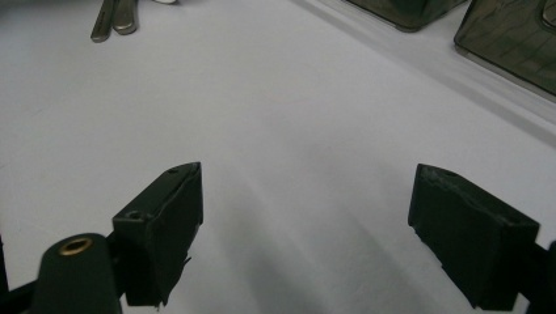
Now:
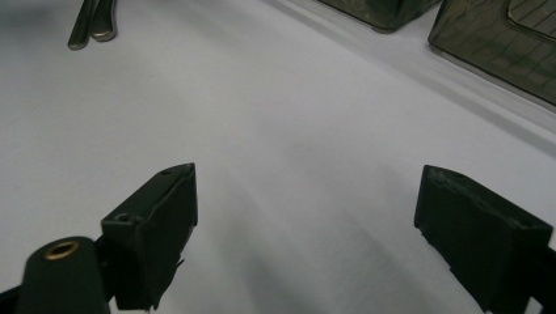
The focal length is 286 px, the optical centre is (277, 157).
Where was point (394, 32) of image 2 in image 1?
[417, 31]
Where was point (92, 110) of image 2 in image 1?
[113, 102]
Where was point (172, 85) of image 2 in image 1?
[192, 80]
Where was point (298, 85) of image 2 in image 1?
[318, 83]
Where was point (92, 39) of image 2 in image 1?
[114, 32]
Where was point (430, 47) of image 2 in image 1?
[456, 48]
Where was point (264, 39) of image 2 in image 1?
[284, 36]
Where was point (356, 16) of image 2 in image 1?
[378, 14]
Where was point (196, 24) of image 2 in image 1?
[216, 19]
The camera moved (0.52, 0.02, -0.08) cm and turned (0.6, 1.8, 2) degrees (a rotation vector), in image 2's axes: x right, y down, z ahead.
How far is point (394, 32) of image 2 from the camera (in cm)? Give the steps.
In image 1: (417, 31)
Lens distortion: small
With the camera's turn undone = (417, 31) rotated by (-0.6, -1.8, -2) degrees = (401, 32)
Shift in x = 401 − 394 = 7 px, too small to triangulate
Depth by eye ≈ 20.2 cm
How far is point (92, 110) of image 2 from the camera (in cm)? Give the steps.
In image 1: (113, 102)
Lens distortion: small
With the camera's turn undone = (113, 102) rotated by (-0.6, -1.8, -2) degrees = (99, 110)
Shift in x = 99 − 92 = 7 px, too small to triangulate
Depth by eye ≈ 18.0 cm
